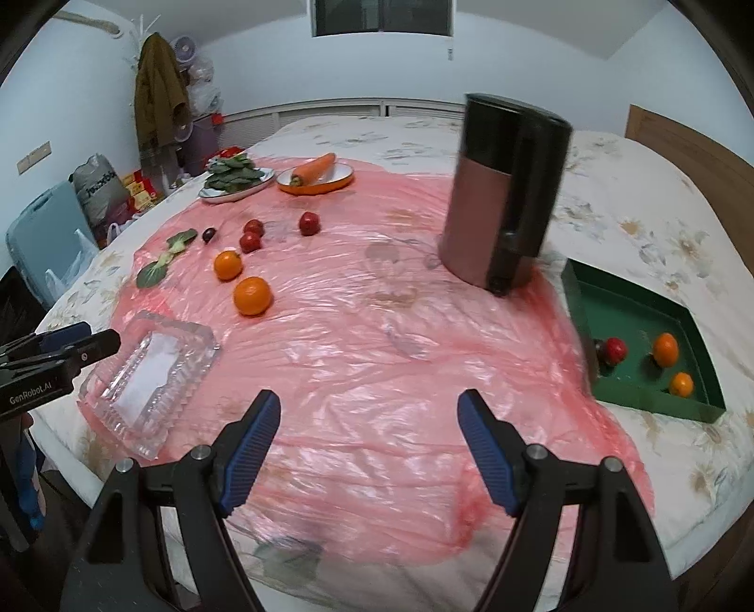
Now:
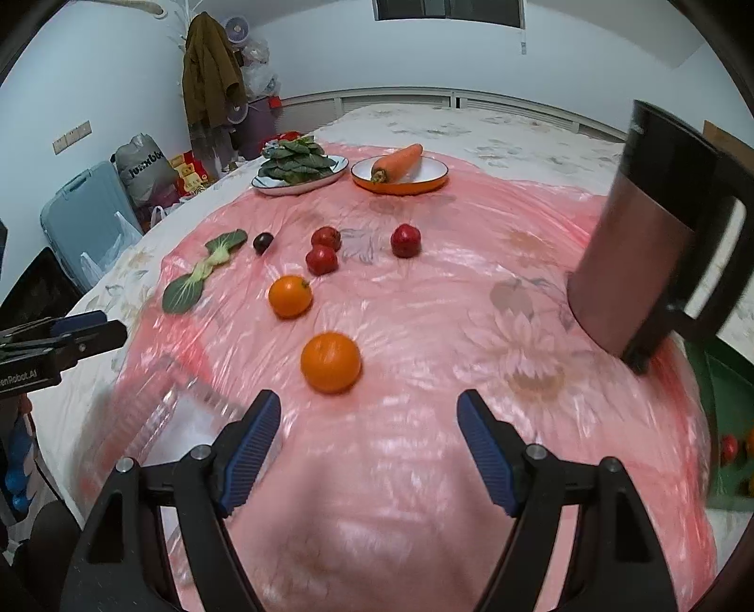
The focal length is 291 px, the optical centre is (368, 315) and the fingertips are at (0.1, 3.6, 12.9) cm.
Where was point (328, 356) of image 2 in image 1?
[249, 289]
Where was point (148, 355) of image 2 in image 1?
[128, 316]
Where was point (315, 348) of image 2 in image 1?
[241, 286]
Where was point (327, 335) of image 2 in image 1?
[249, 278]
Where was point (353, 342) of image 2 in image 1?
[267, 284]
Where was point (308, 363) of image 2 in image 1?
[237, 296]
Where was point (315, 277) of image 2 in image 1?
[245, 254]
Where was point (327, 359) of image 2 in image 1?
[248, 291]
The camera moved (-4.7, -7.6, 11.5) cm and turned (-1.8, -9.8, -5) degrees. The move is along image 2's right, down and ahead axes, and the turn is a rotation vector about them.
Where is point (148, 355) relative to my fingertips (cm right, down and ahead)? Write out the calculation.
Same point in image 1: (128, 316)
Lens distortion: too large to triangulate
Depth: about 23.7 cm
Right of the camera: about -23.0 cm
Down from the camera: about 4.1 cm
Offset = (right, down, depth) - fingertips = (-23.0, 4.1, 23.7) - (0.1, 3.6, 12.9) = (-23.1, 0.5, 10.8) cm
If I closed now, would that point be between the fingertips? no
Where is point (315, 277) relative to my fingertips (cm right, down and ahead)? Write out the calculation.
Same point in image 1: (245, 254)
Lens distortion: too large to triangulate
Depth: about 30.5 cm
Right of the camera: about -5.7 cm
Down from the camera: about -4.1 cm
Offset = (right, down, depth) - fingertips = (-5.7, -4.1, 30.5) - (0.1, 3.6, 12.9) = (-5.8, -7.7, 17.6) cm
If I closed now, would that point be between the fingertips? no
